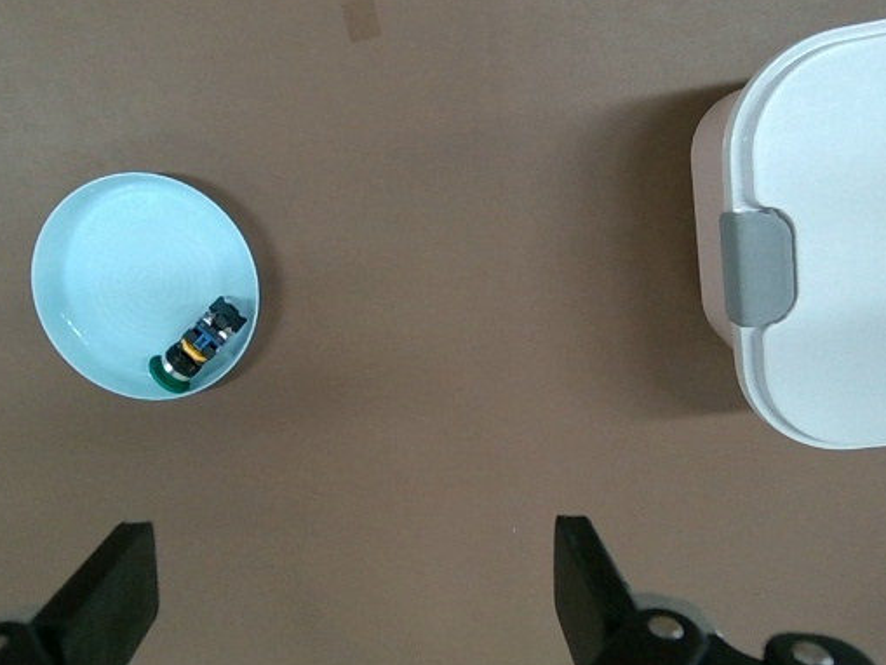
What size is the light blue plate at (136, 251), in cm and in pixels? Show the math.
Physical size ≈ 18.5 cm
Opposite edges: (61, 202), (229, 370)
Size in pixels = sqrt((229 - 61)^2 + (370 - 202)^2) = 238 px
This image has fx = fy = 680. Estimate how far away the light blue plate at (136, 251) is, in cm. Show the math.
Depth = focal length * physical size / size in pixels = 680 * 18.5 / 238 = 52.9 cm
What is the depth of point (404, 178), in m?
0.519
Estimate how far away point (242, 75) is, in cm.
51.1
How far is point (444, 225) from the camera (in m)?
0.525
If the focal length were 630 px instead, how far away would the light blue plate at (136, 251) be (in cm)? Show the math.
Depth = focal length * physical size / size in pixels = 630 * 18.5 / 238 = 49.0 cm
